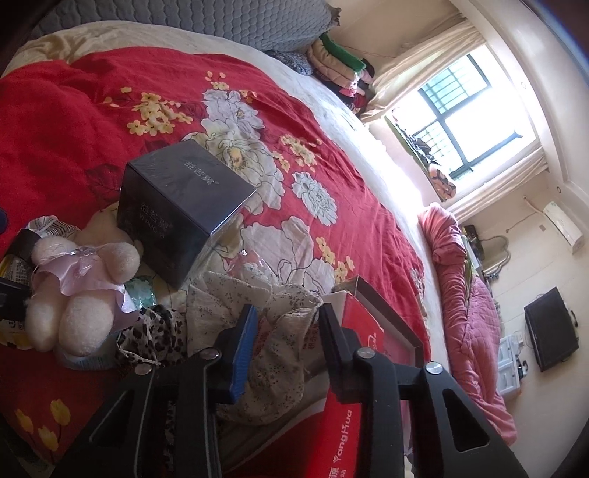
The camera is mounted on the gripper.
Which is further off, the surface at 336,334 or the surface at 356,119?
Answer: The surface at 356,119
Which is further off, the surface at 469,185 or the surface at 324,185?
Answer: The surface at 469,185
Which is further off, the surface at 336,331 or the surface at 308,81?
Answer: The surface at 308,81
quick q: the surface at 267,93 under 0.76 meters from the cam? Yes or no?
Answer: Yes
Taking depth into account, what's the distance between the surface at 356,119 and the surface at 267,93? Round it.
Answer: 1.20 meters
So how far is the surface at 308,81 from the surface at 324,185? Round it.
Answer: 1.05 meters
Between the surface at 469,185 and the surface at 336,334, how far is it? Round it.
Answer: 3.35 meters
